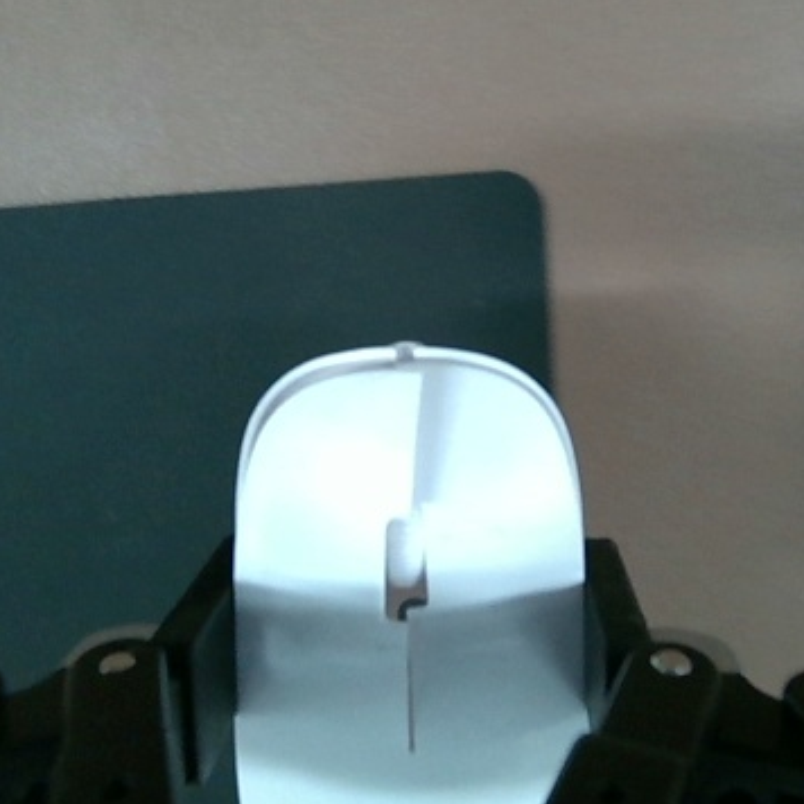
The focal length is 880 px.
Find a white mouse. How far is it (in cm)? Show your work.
Position in the image: (412, 547)
Endpoints: (236, 578), (581, 578)
Size in the image = 581 - 236 = 345 px
True size ≈ 5.3 cm
Distance from the camera = focal length · true size / size in the image = 880 · 5.3 / 345 = 13.5 cm
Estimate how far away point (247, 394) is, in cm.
22.9
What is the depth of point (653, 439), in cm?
22.9
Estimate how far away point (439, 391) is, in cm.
13.5
